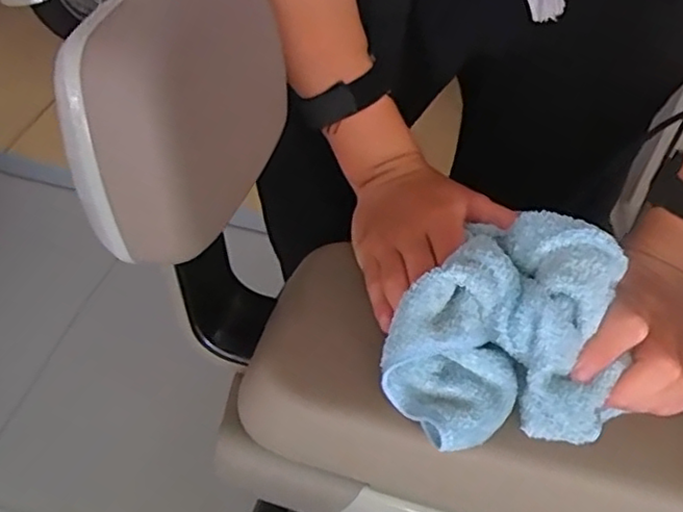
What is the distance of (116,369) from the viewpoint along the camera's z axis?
1.189 m

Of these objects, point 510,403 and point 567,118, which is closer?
point 510,403

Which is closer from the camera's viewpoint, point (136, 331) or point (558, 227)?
point (558, 227)

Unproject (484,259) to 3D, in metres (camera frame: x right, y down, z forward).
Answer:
(0.077, 0.002, 0.344)

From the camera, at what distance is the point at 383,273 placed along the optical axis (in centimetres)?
39.5

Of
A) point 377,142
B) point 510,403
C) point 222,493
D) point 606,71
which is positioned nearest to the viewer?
point 510,403

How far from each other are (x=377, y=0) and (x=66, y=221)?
128.5 centimetres

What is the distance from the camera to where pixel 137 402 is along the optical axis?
122.2 cm

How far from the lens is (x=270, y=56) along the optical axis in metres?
0.372

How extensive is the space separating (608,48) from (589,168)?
3.61 inches

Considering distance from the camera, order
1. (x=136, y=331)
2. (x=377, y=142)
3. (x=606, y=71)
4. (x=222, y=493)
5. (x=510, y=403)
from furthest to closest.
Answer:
(x=222, y=493) > (x=136, y=331) > (x=606, y=71) > (x=377, y=142) > (x=510, y=403)

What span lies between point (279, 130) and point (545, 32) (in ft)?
0.755

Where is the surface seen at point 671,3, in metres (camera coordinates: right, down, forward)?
(0.240, -0.184, 0.468)

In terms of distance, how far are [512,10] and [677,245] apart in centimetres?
20.8

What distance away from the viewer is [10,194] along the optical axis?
4.665ft

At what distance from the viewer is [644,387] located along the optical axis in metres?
0.333

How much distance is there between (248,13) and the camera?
34.1 centimetres

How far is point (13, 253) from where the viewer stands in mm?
1472

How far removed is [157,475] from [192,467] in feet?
0.242

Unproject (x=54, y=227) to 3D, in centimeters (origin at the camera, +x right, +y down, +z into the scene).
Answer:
(-68.0, -6.8, 152.1)

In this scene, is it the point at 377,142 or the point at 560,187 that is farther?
the point at 560,187

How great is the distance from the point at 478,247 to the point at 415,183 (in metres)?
0.094

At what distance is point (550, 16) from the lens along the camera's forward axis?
450mm
